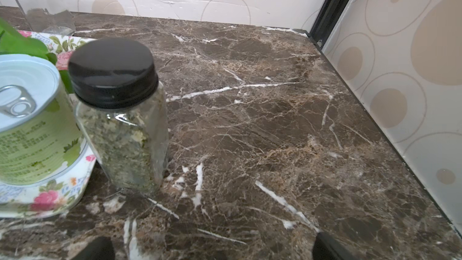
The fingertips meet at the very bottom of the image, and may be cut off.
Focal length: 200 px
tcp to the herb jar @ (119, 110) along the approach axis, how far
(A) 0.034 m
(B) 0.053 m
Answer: A
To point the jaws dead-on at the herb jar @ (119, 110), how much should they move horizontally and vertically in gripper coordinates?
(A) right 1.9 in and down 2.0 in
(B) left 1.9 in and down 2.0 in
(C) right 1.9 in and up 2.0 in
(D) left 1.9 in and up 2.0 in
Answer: D
